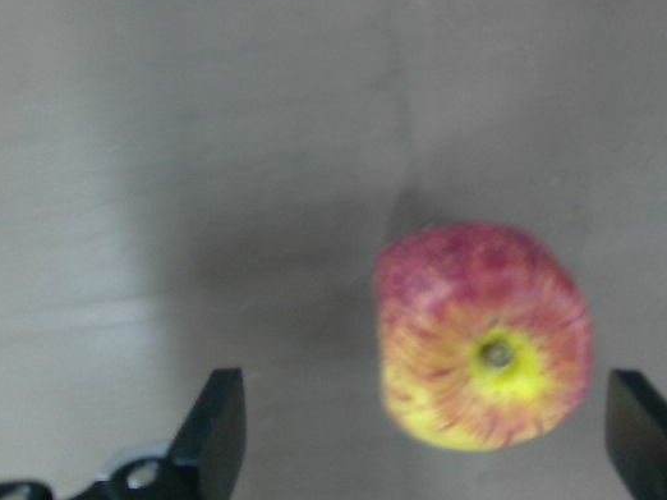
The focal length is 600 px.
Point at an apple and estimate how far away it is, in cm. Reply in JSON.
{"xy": [486, 334], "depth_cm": 16.0}
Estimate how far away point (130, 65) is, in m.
0.206
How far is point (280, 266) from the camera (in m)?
0.220
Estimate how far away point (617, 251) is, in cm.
22.0
